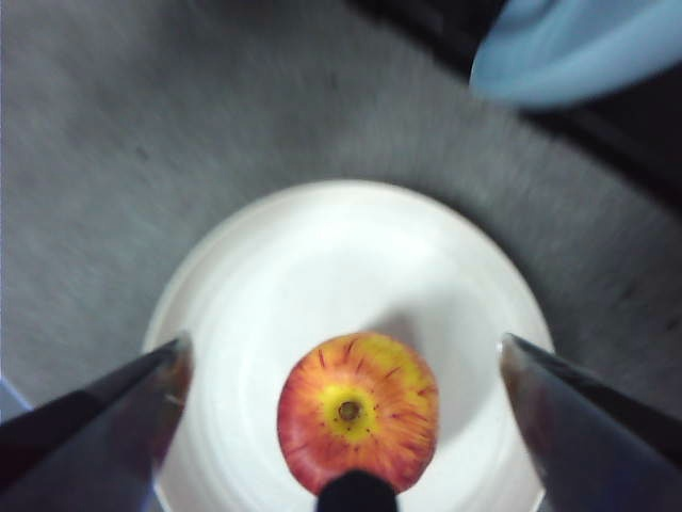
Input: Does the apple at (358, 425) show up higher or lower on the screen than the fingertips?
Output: In the picture, the apple at (358, 425) appears lower than the fingertips.
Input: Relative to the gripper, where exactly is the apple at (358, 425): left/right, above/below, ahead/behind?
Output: That's 0.4 cm right, 5.5 cm down and 3.3 cm forward.
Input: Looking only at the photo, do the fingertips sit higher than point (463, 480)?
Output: Yes.
